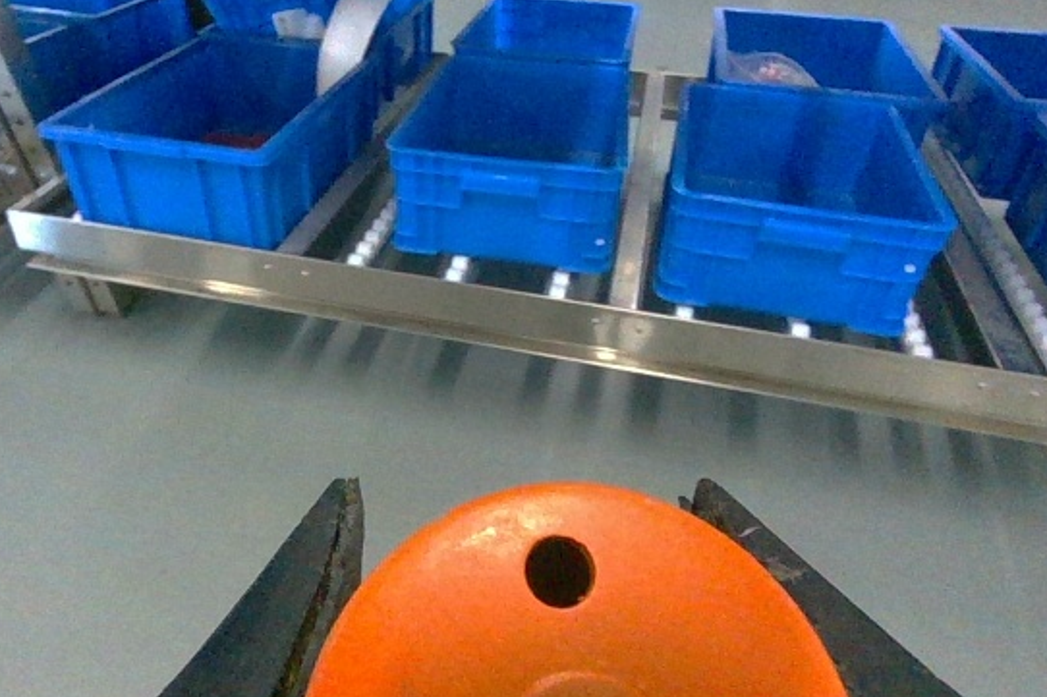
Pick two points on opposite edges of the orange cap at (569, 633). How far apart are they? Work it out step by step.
True size ~ 4.3 cm
Endpoints: (333, 633), (814, 633)
Size in pixels = 814 - 333 = 481 px
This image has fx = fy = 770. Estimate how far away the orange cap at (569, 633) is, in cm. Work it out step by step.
Distance = focal length * true size / size in pixels = 770 * 4.3 / 481 = 6.9 cm
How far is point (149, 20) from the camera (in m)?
1.728
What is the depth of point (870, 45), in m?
1.588
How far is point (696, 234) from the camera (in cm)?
98.7
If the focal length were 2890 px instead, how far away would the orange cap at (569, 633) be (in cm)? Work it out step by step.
Distance = focal length * true size / size in pixels = 2890 * 4.3 / 481 = 25.8 cm
